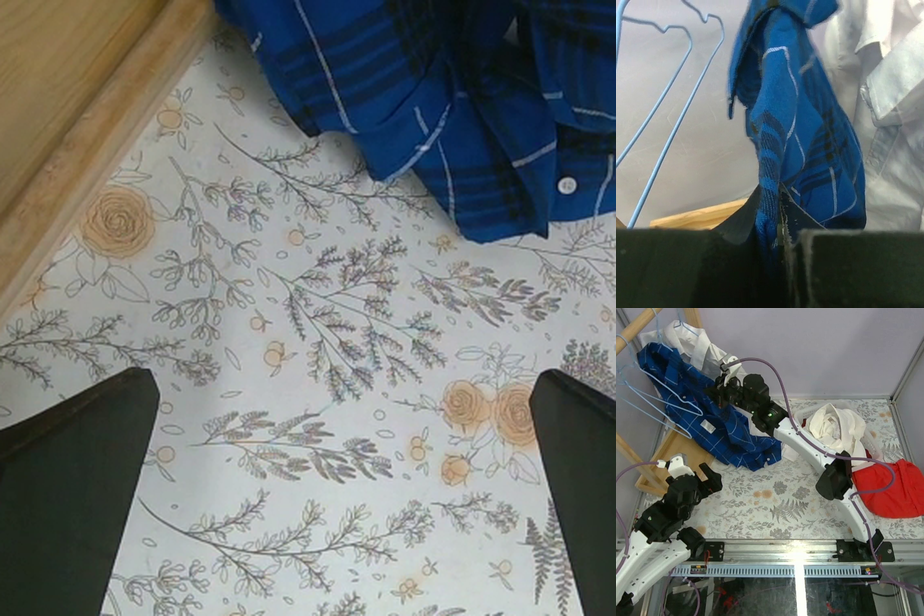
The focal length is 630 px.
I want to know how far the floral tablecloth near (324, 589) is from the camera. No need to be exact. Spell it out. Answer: thirteen inches
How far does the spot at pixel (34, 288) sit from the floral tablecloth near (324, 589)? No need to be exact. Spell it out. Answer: eight inches
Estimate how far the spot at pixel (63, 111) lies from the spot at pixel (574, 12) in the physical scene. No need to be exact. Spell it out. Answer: ten inches
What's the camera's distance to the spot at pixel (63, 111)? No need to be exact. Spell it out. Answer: thirteen inches
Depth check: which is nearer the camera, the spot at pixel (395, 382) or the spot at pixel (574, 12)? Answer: the spot at pixel (574, 12)
